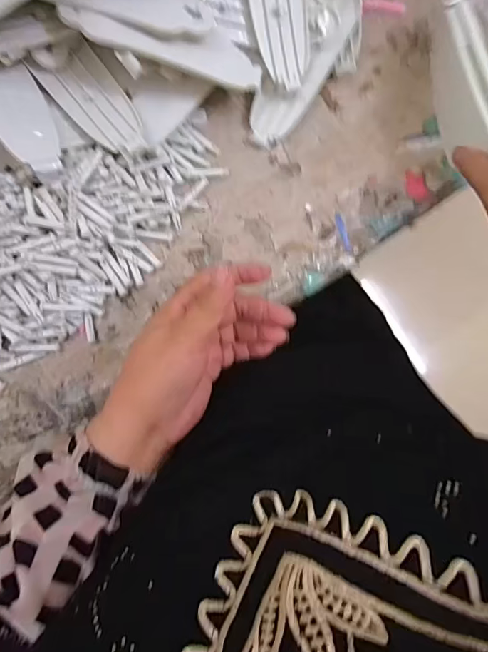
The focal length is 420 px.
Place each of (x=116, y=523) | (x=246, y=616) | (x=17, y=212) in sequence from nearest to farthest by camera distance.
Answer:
(x=246, y=616), (x=116, y=523), (x=17, y=212)

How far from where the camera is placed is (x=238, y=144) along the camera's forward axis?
36.9cm

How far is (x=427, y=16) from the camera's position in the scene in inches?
15.03

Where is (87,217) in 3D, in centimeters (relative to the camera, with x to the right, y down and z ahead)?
(-12.9, -9.0, 32.7)

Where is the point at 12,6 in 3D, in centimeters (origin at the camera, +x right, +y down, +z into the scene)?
(-16.4, -22.7, 26.8)

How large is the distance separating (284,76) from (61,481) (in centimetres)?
35.2

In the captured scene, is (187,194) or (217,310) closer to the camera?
(217,310)

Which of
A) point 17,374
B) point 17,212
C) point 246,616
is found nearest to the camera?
point 246,616

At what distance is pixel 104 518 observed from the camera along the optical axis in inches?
9.34

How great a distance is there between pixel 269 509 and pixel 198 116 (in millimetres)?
323

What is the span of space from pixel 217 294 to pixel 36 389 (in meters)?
0.198

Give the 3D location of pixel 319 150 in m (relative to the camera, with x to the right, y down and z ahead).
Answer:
(0.069, -0.164, 0.376)

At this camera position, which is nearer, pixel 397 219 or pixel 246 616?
pixel 246 616

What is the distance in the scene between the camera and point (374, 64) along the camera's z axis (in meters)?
0.380

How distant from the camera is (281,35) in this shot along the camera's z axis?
337 mm

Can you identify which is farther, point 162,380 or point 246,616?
point 162,380

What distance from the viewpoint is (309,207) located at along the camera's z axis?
37.1cm

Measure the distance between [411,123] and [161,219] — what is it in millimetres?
250

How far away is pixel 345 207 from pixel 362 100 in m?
0.106

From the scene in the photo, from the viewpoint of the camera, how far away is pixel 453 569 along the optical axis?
165 mm

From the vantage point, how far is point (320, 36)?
0.343 metres

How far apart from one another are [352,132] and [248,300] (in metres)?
0.202

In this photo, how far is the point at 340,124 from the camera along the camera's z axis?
0.376 meters
